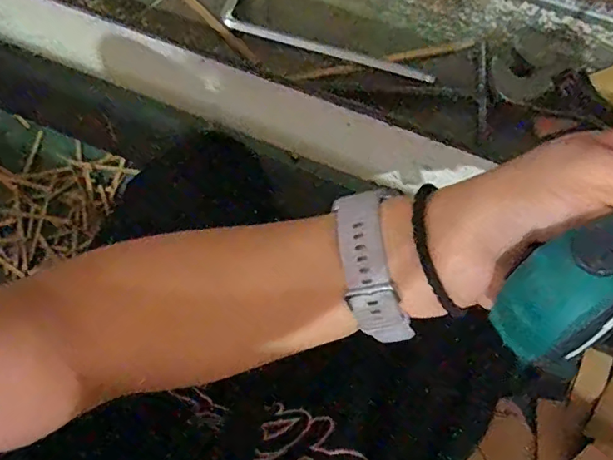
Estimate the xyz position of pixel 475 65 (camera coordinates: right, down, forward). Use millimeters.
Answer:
(149, -144, 447)

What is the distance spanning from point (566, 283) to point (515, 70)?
31.7 centimetres

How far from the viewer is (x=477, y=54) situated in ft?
1.48

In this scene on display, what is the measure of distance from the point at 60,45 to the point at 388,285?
0.47 metres

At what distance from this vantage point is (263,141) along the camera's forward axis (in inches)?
22.19

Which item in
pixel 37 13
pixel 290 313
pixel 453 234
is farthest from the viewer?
pixel 37 13

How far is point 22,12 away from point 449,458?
58.1cm

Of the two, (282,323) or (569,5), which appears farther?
(569,5)

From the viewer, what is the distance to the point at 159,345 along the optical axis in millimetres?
269

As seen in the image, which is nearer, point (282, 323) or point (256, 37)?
point (282, 323)

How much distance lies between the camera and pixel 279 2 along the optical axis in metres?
0.49

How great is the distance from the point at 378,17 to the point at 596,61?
0.653 ft

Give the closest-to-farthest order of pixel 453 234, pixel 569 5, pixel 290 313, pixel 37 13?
pixel 453 234 < pixel 290 313 < pixel 569 5 < pixel 37 13

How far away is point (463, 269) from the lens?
0.672ft

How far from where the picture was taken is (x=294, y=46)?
475 millimetres

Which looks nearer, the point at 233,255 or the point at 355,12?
the point at 233,255

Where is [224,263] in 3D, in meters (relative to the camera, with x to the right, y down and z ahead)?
(-0.042, 0.017, 0.260)

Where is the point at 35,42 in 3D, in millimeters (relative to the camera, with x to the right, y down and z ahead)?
(-269, -185, 536)

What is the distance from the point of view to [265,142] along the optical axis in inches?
22.28

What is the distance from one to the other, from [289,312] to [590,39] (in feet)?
1.31

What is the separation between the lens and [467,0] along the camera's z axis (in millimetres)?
479

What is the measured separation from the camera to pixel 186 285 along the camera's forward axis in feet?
0.87

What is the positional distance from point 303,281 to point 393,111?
25.2 cm
